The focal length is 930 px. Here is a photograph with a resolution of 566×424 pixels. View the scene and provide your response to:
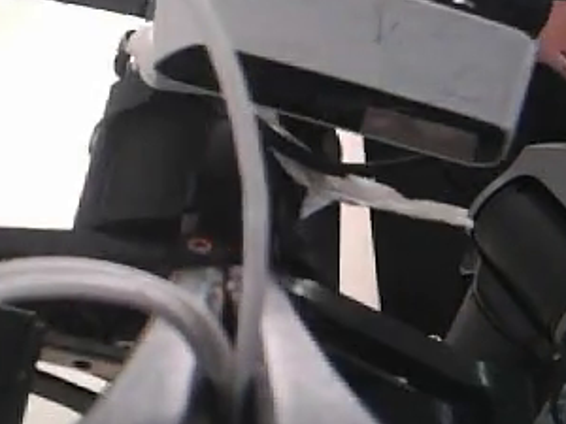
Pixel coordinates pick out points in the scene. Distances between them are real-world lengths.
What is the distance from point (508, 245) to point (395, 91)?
1.102ft

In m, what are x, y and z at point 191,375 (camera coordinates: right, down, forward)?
(-0.009, 0.015, 0.091)

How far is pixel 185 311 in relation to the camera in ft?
0.337

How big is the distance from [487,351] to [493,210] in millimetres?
78

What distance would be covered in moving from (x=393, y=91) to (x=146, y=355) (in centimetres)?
13.4

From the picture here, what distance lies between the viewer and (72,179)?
0.720 meters

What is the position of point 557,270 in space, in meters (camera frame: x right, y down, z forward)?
(0.142, 0.029, 0.505)

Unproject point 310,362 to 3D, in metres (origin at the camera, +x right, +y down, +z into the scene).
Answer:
(0.003, 0.015, 0.095)

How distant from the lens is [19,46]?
844 millimetres

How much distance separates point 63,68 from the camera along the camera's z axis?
829 millimetres

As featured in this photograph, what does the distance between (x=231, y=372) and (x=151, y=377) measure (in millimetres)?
10

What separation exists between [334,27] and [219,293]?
118mm

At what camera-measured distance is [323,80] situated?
215 mm

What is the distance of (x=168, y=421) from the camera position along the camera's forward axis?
0.083 meters

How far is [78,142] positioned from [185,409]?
69.4 centimetres

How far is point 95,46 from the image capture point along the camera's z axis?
2.850ft

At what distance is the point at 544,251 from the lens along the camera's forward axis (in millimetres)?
514

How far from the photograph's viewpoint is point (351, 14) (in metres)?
0.215
